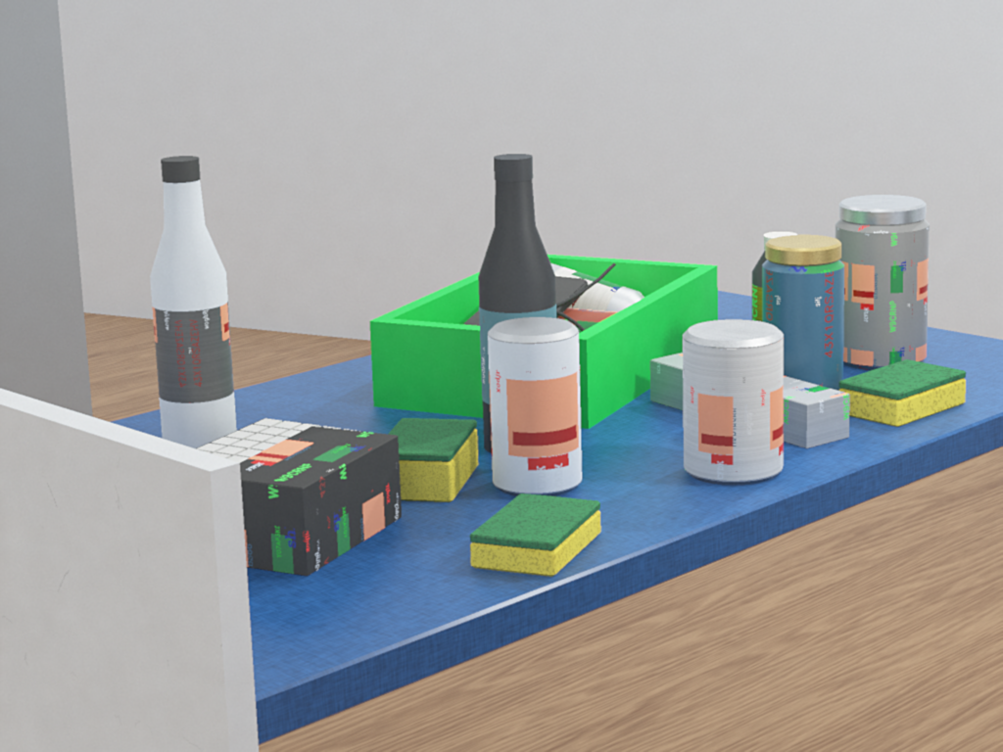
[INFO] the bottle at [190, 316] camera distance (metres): 1.7
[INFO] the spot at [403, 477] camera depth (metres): 1.5
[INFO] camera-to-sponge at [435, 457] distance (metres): 1.5
